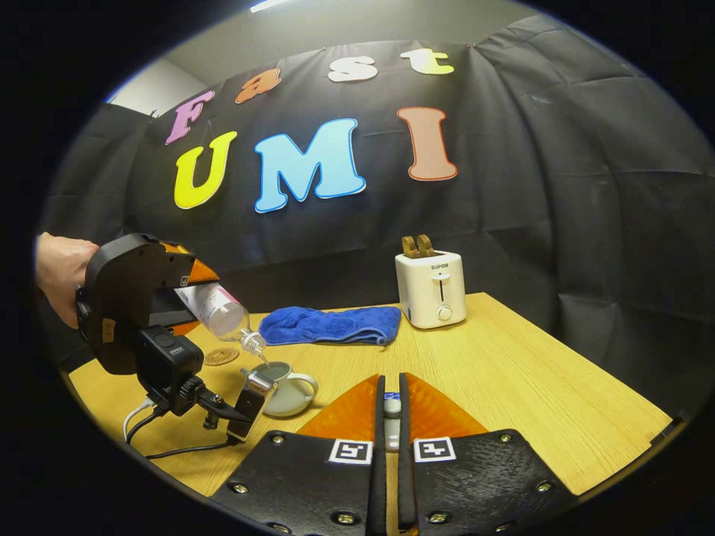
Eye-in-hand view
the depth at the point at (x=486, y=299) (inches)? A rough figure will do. 23 in.
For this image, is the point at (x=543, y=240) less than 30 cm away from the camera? No.
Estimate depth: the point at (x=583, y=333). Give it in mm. 346 mm.
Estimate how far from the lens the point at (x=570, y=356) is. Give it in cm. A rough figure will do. 21 cm.
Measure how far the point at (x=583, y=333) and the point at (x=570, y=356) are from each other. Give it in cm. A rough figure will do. 27 cm.
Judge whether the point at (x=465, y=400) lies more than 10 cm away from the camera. Yes.
